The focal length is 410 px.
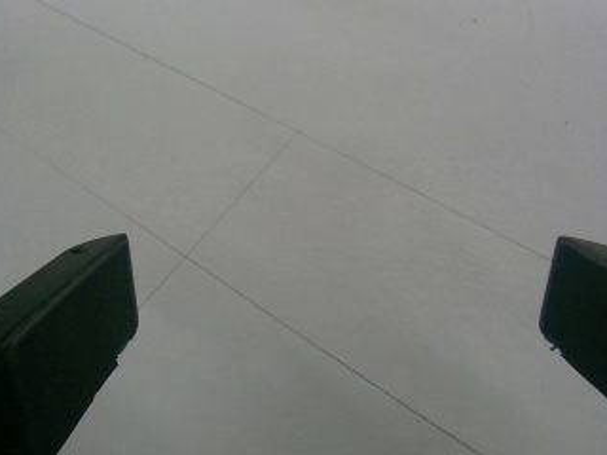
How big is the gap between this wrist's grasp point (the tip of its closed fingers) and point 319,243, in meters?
0.084

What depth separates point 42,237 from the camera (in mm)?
199

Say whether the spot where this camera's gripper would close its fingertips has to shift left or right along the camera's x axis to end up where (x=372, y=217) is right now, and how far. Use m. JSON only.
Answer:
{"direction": "right", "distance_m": 0.026}

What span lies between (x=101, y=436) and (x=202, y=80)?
195mm

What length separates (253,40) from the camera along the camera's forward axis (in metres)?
0.268

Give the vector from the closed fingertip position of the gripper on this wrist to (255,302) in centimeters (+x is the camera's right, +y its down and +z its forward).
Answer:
(-2.9, 2.7, 7.0)

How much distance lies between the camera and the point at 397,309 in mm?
180

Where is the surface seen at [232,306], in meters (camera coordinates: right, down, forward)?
(-0.031, 0.035, 0.182)

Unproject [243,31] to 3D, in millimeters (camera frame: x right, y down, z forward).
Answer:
(-40, -131, 273)

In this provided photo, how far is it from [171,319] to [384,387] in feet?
0.308

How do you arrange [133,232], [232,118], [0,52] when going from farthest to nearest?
1. [0,52]
2. [232,118]
3. [133,232]

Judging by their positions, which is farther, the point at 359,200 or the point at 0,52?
the point at 0,52

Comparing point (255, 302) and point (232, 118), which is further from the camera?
point (232, 118)

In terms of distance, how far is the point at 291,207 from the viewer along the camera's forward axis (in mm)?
206

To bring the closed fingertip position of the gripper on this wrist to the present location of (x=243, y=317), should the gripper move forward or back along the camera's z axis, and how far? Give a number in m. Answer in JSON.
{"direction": "forward", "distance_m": 0.067}

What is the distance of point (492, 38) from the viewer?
0.878ft

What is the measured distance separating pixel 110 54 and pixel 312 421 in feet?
0.818

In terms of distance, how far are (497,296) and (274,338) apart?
0.100 metres

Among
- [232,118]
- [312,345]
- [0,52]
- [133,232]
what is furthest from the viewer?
[0,52]

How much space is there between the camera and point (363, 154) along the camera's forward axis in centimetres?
22.2

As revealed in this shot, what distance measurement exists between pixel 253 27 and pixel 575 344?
0.860 ft

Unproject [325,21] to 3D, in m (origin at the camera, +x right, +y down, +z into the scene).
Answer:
(0.015, -0.139, 0.277)

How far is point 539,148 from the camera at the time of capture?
0.731 feet

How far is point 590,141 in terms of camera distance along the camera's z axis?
0.225m

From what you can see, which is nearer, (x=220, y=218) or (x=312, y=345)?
(x=312, y=345)

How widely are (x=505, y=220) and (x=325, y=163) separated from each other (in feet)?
0.307

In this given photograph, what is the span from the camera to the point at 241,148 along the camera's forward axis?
0.224 metres
